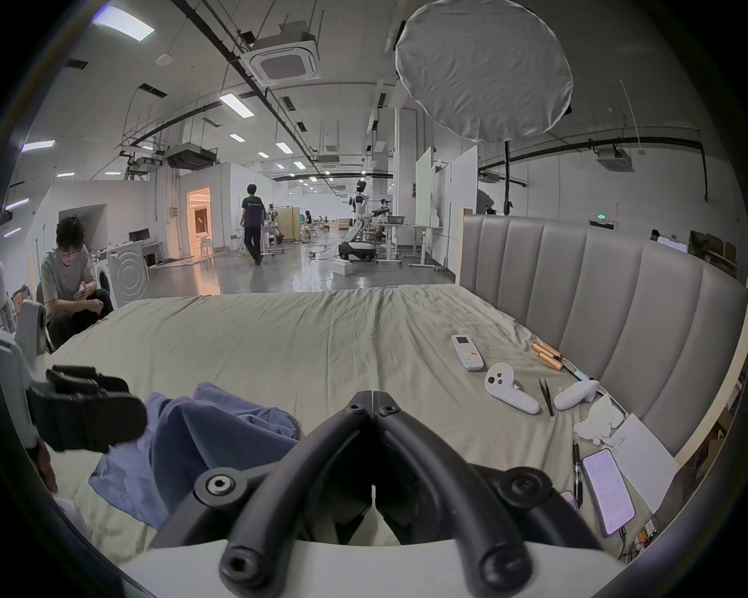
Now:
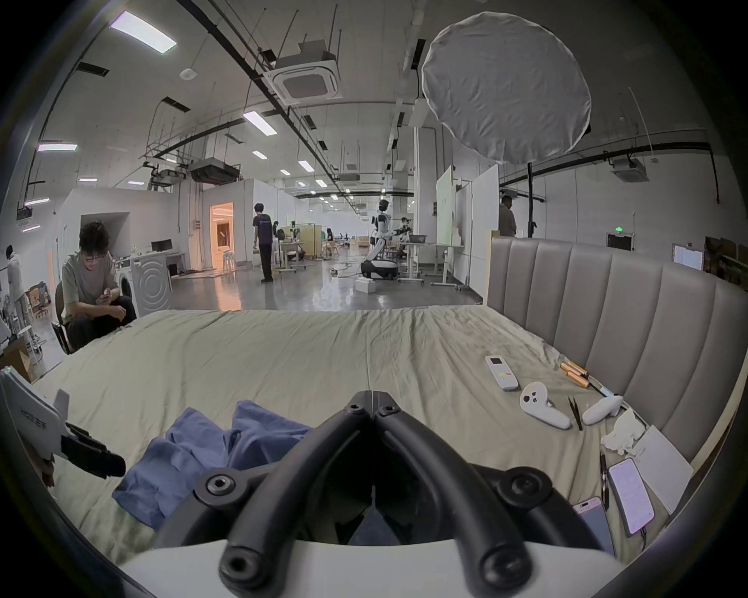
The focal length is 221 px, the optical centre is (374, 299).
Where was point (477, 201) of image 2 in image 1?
[456, 183]
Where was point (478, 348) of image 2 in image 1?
[445, 327]
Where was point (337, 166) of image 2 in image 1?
[316, 147]
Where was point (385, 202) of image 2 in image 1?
[362, 183]
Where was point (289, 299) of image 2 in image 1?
[269, 283]
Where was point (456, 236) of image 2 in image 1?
[435, 217]
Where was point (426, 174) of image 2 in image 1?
[406, 155]
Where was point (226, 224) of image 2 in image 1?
[203, 210]
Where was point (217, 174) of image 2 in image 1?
[194, 159]
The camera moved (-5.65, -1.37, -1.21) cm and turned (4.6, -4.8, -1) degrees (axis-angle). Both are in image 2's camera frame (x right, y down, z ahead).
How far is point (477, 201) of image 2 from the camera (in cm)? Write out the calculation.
Same point in image 1: (456, 183)
Lens distortion: too large to triangulate
Depth ~ 275.7 cm
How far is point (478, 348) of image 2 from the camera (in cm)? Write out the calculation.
Same point in image 1: (445, 327)
Lens distortion: too large to triangulate
Depth ~ 62.5 cm
